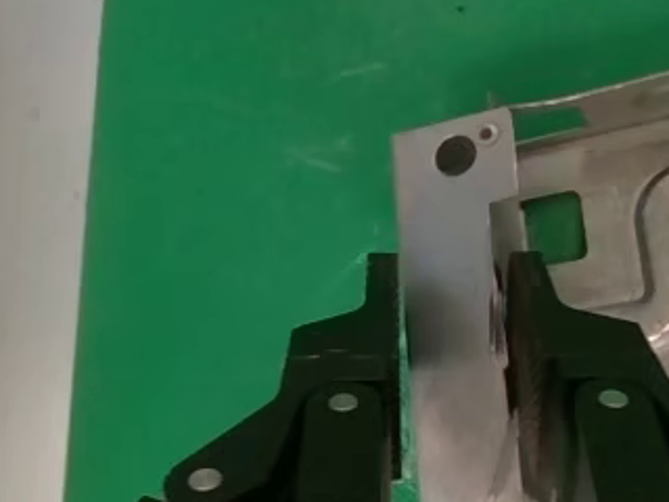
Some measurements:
Next: pixel [15, 314] or pixel [368, 137], which is closer to the camera?
A: pixel [368, 137] B: pixel [15, 314]
A
Next: pixel [310, 19] or pixel [34, 323], which is closer to the camera?
A: pixel [310, 19] B: pixel [34, 323]
A
Next: pixel [289, 285] or pixel [153, 118], which is closer to the camera?
A: pixel [153, 118] B: pixel [289, 285]
B
From the camera, how far is pixel [352, 111]?
A: 22.2 centimeters B: 10.7 centimeters
A
